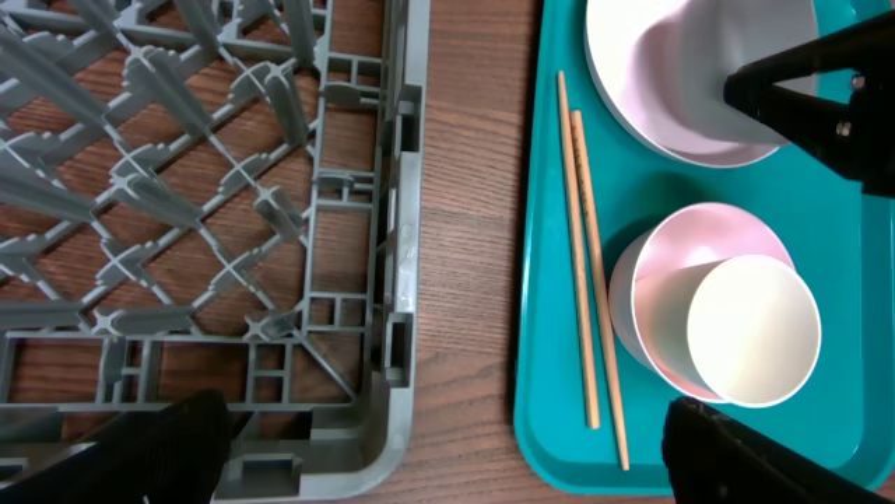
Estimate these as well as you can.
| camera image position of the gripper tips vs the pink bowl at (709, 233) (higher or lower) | Lower |
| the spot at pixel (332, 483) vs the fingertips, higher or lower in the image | Lower |
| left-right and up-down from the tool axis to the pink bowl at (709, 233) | Right 17.1 cm, down 4.6 cm |
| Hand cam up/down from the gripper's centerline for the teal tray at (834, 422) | Down |
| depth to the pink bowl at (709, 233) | 29.5 cm |
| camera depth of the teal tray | 33.9 cm |
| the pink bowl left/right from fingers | Right 17.1 cm |
